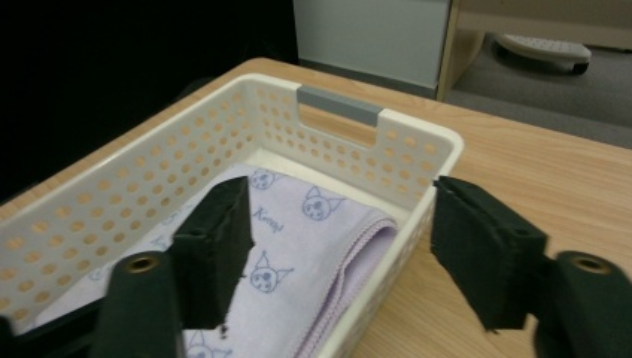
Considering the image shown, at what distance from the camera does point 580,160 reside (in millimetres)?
296

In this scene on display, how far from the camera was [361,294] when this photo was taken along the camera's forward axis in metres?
0.141

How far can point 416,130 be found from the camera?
223 millimetres

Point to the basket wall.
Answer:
(418, 202)

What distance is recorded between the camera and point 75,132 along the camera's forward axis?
0.904 meters

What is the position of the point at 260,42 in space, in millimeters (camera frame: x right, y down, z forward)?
(-217, -535, 1272)

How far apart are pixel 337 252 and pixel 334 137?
0.361 ft

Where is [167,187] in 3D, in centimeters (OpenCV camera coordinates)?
(-12.7, 0.7, 27.8)

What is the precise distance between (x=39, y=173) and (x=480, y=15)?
1451mm

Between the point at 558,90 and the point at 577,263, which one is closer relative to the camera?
the point at 577,263

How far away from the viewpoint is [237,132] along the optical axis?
31.9 cm

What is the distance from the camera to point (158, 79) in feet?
3.436

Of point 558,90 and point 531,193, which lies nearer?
point 531,193

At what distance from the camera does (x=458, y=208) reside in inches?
3.32

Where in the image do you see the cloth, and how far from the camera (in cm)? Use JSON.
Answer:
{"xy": [298, 246], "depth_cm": 21.6}

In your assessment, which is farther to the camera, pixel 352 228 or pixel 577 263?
pixel 352 228

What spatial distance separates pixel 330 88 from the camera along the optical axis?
433 mm

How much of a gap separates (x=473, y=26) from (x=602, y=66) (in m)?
0.795

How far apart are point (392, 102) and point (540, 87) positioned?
4.449 feet
